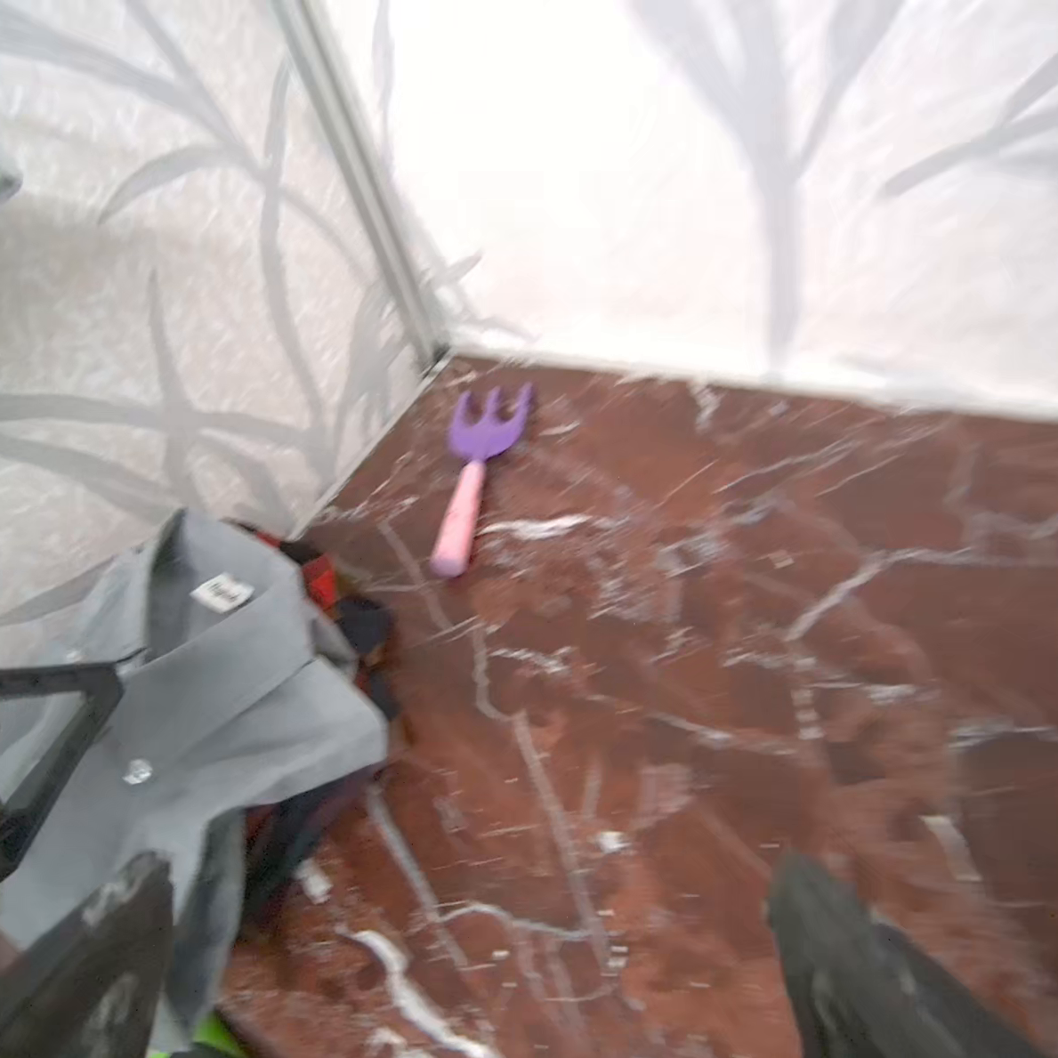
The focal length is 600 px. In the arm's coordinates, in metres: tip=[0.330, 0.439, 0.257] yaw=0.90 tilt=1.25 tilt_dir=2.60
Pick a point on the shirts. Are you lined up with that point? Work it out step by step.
Shirts: at (256, 722)
Where the gripper would land if it went straight down: (667, 1048)
Offset right in the picture ≈ -0.171 m
Offset up in the picture ≈ 0.127 m
Picture right, in the arm's axes = (cos(yaw), sin(yaw)) = (cos(0.90), sin(0.90)) = (0.622, 0.783)
Picture up, in the arm's axes = (-sin(yaw), cos(yaw)) = (-0.783, 0.622)
Move = offset right × picture right + offset up × picture up = -0.171 × (0.622, 0.783) + 0.127 × (-0.783, 0.622) = (-0.206, -0.055) m
New position = tip + move = (0.330, 0.439) + (-0.206, -0.055) = (0.124, 0.384) m
Distance to move = √((-0.206)² + (-0.055)²) = 0.213 m
Lined up (within 0.02 m)? 0.213 ≥ 0.02, so no
